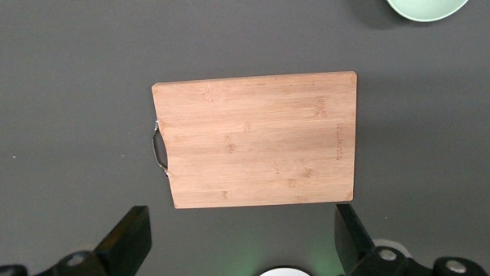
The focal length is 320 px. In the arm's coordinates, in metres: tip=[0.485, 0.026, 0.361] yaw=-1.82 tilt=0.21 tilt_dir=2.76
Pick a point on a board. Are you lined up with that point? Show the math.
Board: pixel (256, 138)
Where the gripper would land: (262, 78)
Error right in the picture ≈ -0.013 m
Error up in the picture ≈ -0.103 m
Picture right, in the arm's axes = (cos(yaw), sin(yaw)) = (cos(-1.82), sin(-1.82)) = (-0.247, -0.969)
Picture up, in the arm's axes = (-sin(yaw), cos(yaw)) = (0.969, -0.247)
Move = error right × picture right + error up × picture up = -0.013 × (-0.247, -0.969) + (-0.103) × (0.969, -0.247) = (-0.097, 0.038) m
Target = tip + move = (0.485, 0.026) + (-0.097, 0.038) = (0.388, 0.064) m
Length of the move = √((-0.097)² + 0.038²) = 0.104 m
Lined up (within 0.02 m)? 0.104 ≥ 0.02, so no
